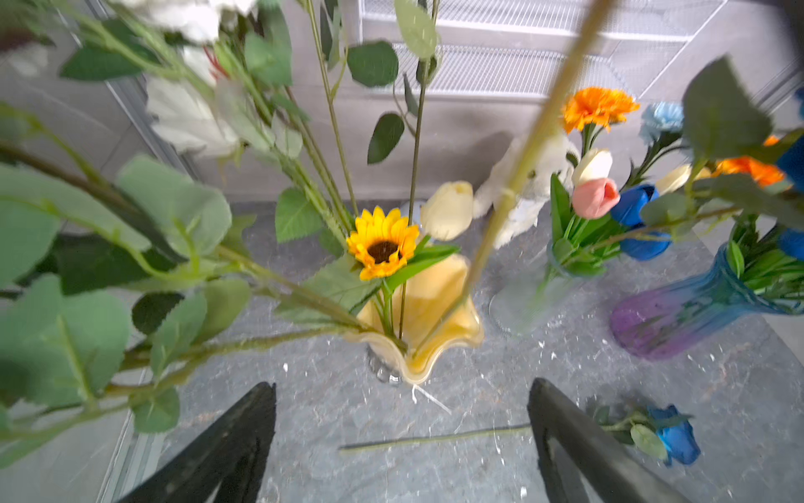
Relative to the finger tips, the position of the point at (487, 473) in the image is lower.
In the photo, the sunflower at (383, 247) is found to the left of the gripper.
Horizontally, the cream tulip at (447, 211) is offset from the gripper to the right.
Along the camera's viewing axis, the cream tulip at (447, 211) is 0.20 m out.
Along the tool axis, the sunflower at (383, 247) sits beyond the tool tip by 0.17 m.
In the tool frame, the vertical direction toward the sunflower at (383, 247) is down.
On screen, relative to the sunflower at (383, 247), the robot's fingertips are lower.
